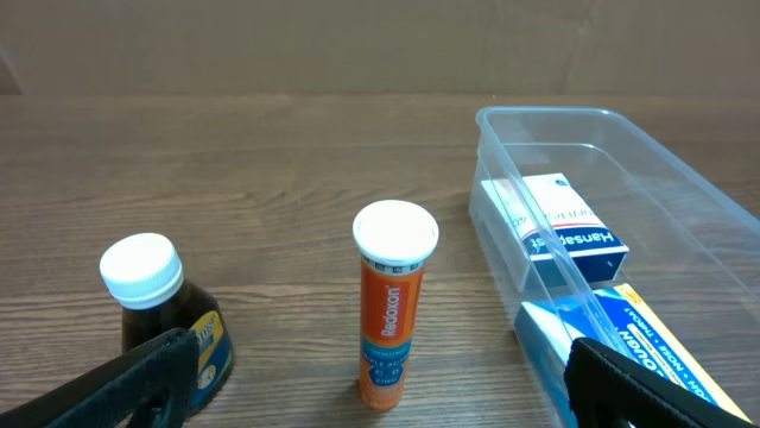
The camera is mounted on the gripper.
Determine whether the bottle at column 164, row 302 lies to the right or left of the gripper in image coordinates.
left

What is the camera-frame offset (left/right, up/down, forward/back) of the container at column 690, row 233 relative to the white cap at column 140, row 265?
right 32.3 centimetres; up 0.9 centimetres; forward 10.5 centimetres

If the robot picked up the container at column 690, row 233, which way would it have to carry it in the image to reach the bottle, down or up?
down

